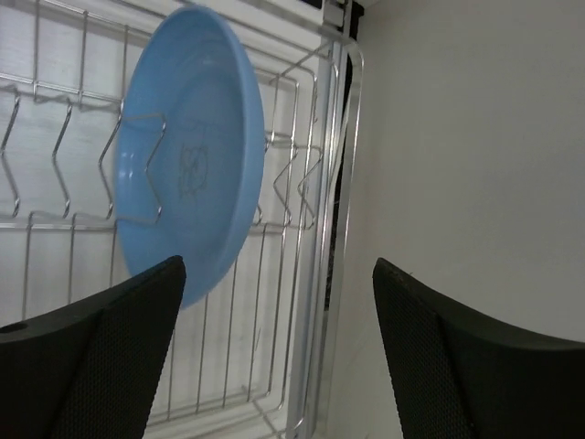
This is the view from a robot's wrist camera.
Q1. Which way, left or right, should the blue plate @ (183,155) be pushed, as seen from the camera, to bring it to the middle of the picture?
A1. Right.

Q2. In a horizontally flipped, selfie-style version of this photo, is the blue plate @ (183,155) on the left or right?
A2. Right.

